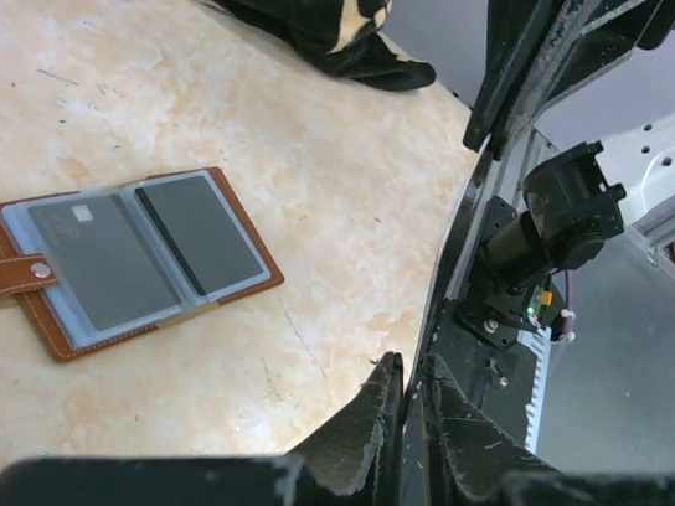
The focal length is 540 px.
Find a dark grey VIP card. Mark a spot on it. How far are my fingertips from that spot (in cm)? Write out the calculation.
Where the fingertips would meet: pixel (411, 367), depth ≈ 14.9 cm
Dark grey VIP card: pixel (108, 269), depth ≈ 31.6 cm
Forward = object depth − fingertip depth = 31.6 − 14.9 = 16.7 cm
Right of the fingertips ≈ -18.0 cm
Down from the fingertips ≈ -3.6 cm
Distance = √(forward² + right² + down²) = √(16.7² + (-18.0)² + (-3.6)²) = 24.8 cm
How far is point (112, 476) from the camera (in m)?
0.033
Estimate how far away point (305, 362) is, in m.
0.382
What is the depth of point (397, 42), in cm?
74.1
